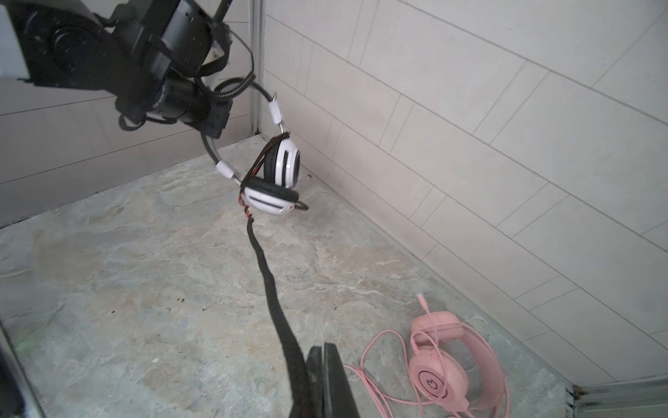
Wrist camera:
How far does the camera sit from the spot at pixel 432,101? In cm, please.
50.2 centimeters
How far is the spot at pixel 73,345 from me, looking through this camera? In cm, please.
39.3 centimeters
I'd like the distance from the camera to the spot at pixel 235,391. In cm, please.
40.7 centimeters
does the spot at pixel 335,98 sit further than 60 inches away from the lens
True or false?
false
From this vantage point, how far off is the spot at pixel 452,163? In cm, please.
53.3 centimeters
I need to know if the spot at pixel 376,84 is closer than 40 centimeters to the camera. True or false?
false
